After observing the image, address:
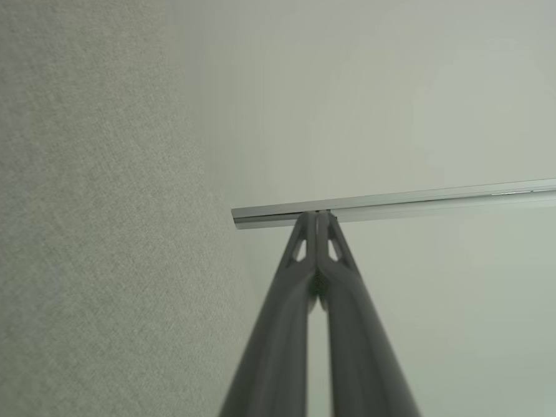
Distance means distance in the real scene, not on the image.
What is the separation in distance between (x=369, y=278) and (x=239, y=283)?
1.612 ft

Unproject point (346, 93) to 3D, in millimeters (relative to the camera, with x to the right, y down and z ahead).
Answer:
(142, -237, 609)

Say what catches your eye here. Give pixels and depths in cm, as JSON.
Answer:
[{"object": "metal rail", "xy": [487, 194], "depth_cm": 63.9}]

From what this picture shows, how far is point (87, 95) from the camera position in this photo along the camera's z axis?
0.672ft

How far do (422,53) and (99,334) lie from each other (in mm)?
641

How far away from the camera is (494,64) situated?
20.69 inches

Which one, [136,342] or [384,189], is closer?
[136,342]

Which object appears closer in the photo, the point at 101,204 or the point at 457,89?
the point at 101,204

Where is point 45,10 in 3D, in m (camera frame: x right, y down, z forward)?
(-0.130, -0.111, 0.181)

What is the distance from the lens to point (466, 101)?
566 mm

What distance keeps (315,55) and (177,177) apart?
438 mm

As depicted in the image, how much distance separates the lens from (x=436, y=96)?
0.575 metres

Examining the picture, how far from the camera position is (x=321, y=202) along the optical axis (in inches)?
28.54

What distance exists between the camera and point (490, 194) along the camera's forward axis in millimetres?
637

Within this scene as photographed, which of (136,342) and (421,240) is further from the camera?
(421,240)

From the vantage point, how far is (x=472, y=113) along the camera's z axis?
572 millimetres

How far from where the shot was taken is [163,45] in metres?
0.295
